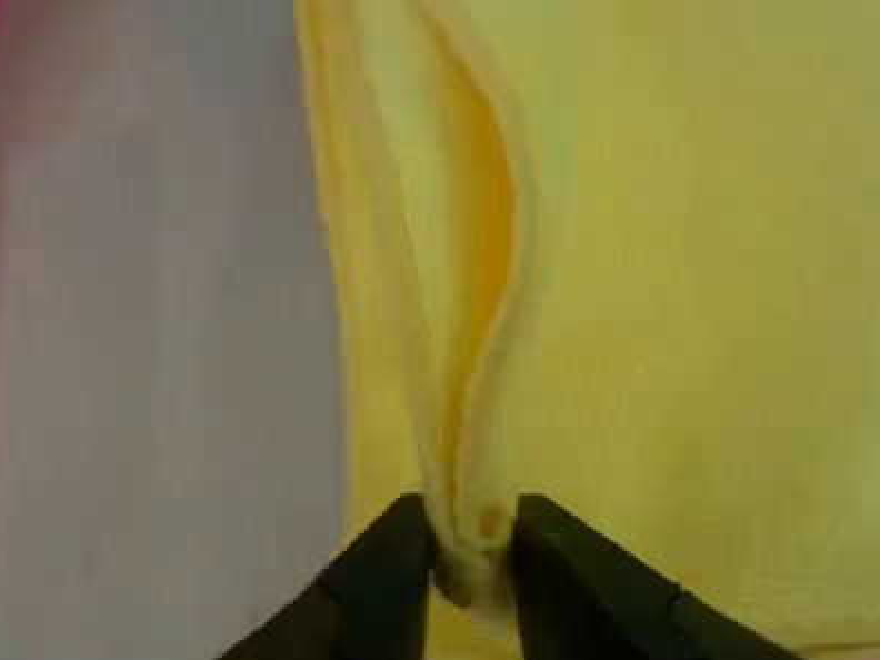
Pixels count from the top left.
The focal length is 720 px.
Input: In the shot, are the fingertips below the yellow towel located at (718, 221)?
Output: yes
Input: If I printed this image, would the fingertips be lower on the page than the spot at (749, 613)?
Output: no
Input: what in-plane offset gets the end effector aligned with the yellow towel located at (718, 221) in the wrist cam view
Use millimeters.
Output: right: 53 mm / up: 41 mm
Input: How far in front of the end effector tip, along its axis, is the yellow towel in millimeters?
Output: around 54 mm
